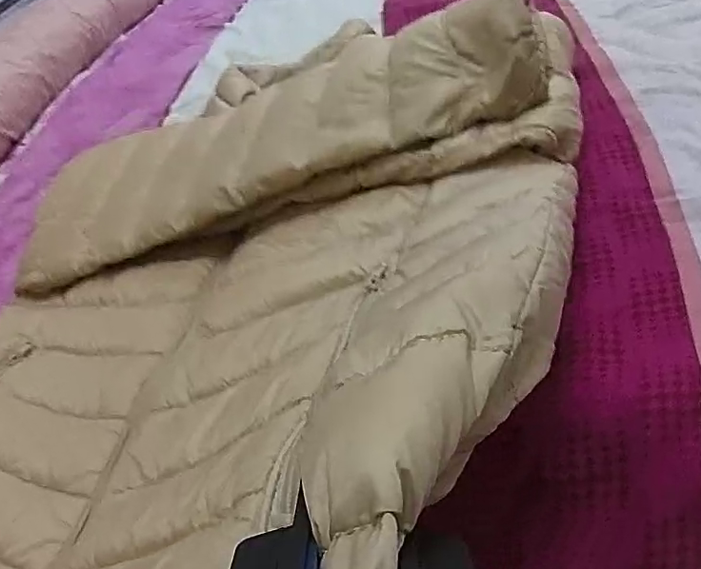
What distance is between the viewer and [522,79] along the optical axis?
296 mm

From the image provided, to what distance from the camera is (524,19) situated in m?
0.302

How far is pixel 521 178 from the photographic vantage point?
0.868ft

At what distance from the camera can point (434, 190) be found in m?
0.294

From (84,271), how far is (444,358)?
0.326 m

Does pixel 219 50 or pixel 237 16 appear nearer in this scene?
pixel 219 50

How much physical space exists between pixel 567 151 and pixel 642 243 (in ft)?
0.208

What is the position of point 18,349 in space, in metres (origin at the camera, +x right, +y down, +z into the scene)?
(-0.226, 0.039, 0.348)

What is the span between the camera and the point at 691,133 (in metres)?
0.293

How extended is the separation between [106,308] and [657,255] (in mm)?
323

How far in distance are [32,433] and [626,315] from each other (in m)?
0.306

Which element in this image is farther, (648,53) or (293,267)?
(648,53)

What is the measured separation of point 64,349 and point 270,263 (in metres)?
0.150

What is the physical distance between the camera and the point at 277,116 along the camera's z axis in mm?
366

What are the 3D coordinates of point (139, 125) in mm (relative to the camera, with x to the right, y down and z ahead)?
(-267, -209, 692)

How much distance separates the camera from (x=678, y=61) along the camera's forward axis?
343mm

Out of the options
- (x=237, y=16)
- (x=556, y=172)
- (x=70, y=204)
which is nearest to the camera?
(x=556, y=172)

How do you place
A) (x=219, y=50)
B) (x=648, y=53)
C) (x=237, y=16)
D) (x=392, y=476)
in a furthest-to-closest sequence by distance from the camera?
(x=237, y=16) → (x=219, y=50) → (x=648, y=53) → (x=392, y=476)

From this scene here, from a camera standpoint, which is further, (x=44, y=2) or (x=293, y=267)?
(x=44, y=2)

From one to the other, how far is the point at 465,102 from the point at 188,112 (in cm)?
42.9

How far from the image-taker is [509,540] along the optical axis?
0.193 m

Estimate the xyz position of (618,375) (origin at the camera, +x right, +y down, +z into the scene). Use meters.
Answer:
(0.106, 0.034, 0.210)

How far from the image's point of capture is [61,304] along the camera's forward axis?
1.257 ft
